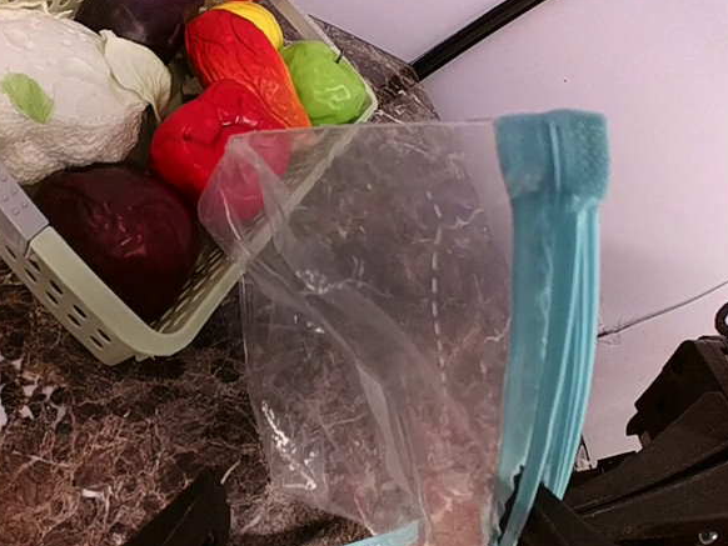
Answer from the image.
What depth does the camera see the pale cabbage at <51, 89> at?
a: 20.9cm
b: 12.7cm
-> b: 12.7cm
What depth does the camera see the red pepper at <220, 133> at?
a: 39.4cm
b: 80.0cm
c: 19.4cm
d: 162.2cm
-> c: 19.4cm
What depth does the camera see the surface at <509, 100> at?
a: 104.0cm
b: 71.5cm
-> b: 71.5cm
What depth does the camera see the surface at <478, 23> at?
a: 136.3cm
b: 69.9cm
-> b: 69.9cm
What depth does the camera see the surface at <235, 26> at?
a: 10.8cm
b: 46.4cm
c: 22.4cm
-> c: 22.4cm
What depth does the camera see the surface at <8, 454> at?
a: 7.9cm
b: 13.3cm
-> b: 13.3cm
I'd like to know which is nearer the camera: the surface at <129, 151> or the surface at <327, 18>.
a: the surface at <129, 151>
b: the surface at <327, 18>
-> a: the surface at <129, 151>
